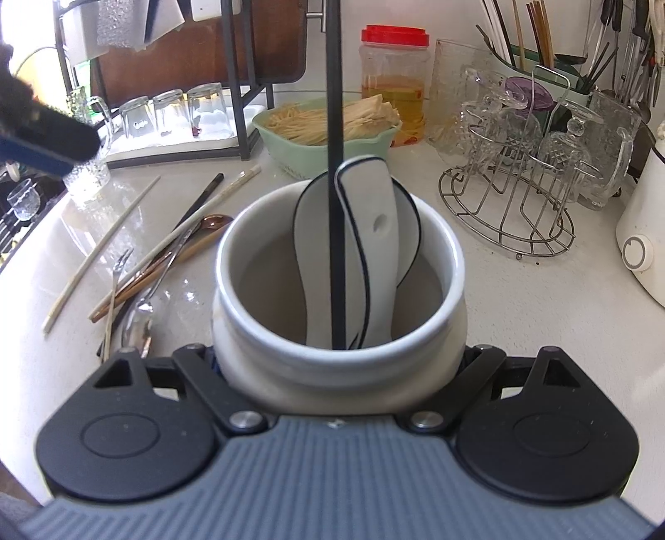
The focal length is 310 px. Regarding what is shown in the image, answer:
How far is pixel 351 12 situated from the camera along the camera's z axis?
0.357 meters

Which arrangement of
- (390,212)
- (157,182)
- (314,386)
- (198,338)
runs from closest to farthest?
(314,386) → (390,212) → (198,338) → (157,182)

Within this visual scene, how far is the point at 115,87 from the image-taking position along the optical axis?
1.200ft

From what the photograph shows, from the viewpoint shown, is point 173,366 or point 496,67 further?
point 496,67

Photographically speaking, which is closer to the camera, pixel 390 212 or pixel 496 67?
pixel 390 212

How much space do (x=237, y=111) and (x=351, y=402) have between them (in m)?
0.362

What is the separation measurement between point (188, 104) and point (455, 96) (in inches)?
14.97

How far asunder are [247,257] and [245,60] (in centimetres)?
40.5

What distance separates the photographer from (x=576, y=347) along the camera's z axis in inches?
7.36

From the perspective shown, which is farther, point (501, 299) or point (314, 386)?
point (501, 299)

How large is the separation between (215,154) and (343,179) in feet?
1.201

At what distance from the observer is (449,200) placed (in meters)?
0.317

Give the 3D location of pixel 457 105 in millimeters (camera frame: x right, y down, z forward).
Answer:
(167, -212, 364)

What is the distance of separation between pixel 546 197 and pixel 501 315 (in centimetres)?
21.7

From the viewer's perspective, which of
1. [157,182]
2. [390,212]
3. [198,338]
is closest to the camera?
[390,212]

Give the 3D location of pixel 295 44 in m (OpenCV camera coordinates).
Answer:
(-0.057, -0.294, 0.345)

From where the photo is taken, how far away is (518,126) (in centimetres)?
26.3

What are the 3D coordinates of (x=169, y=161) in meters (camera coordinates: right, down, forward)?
(-0.243, -0.142, 0.384)

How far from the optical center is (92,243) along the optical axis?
0.270m

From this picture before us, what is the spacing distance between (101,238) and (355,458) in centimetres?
34.8

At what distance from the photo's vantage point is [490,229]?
11.16 inches

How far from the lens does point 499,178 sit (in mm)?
348

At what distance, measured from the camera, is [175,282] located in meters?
0.235
